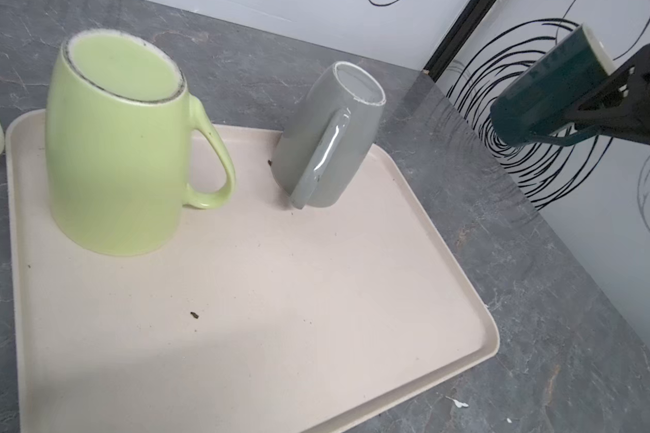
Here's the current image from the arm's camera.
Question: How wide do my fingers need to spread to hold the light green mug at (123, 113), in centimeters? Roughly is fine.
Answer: 10 centimeters, roughly.

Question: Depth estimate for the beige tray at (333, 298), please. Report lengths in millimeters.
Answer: 295 millimeters or so.

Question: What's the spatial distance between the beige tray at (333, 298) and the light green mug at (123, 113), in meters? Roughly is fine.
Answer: 0.20 meters or so.

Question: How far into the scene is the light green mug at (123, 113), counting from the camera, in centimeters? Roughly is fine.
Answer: I'd estimate 17 centimeters.

